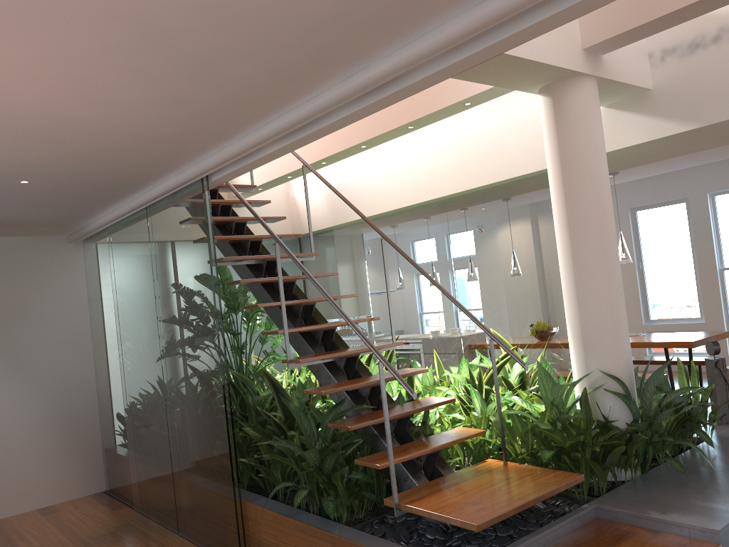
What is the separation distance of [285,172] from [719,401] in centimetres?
397

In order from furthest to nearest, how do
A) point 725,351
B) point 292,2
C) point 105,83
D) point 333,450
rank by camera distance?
point 725,351 → point 333,450 → point 105,83 → point 292,2

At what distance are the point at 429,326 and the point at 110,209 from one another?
2.90 m

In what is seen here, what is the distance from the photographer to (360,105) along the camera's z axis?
2.63m

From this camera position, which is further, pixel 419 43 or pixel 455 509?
pixel 455 509

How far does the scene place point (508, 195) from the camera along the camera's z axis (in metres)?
5.04

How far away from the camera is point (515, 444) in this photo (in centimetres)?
347

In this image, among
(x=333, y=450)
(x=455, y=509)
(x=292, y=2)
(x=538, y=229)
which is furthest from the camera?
(x=538, y=229)

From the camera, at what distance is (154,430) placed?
4.59 meters

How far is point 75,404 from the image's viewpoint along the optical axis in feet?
18.6

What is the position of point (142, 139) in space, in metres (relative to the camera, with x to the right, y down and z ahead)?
(-1.05, -0.64, 2.99)

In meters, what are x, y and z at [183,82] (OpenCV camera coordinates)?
(-0.67, -0.70, 2.33)

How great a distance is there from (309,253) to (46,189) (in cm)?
173

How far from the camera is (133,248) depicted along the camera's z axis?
4.68 meters

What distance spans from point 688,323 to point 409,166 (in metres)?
5.14

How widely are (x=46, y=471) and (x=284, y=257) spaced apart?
9.96 feet

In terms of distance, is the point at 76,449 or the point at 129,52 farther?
the point at 76,449

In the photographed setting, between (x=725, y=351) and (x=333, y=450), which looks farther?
(x=725, y=351)

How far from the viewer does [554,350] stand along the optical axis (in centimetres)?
480

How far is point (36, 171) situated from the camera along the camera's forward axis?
132 inches

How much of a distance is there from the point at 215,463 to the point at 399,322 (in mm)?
2734

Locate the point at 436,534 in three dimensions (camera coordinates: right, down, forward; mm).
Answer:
(331, 1206, 2919)

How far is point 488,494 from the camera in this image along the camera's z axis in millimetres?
2875
